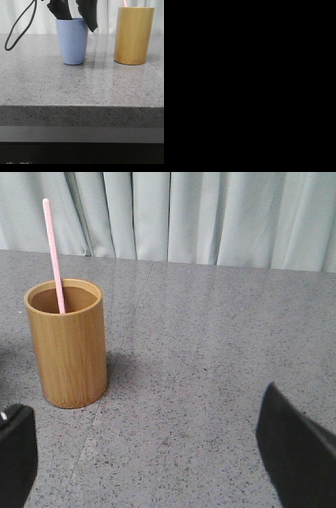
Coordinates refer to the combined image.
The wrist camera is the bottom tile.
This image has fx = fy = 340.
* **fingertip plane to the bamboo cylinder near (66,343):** 22.6 cm
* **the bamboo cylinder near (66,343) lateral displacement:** 7.7 cm left
